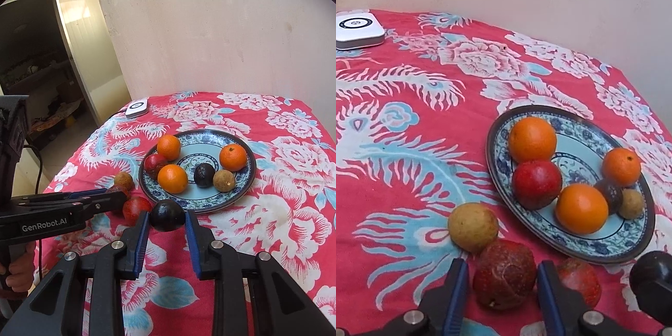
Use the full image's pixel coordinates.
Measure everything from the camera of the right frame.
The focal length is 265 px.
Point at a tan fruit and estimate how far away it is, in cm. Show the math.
Position in the image: (473, 227)
Endpoints: (452, 241), (491, 210)
Size in the image = √((491 - 452)² + (241 - 210)²) = 50 px
Actual size ≈ 2.6 cm
Depth = focal length × actual size / size in the image = 265 × 2.6 / 50 = 13.8 cm
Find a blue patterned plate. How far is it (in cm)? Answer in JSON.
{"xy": [638, 245], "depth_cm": 17.1}
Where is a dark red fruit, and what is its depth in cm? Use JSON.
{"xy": [505, 281], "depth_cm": 11.3}
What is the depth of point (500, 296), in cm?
11.4
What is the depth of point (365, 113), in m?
0.175
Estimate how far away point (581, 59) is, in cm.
41.2
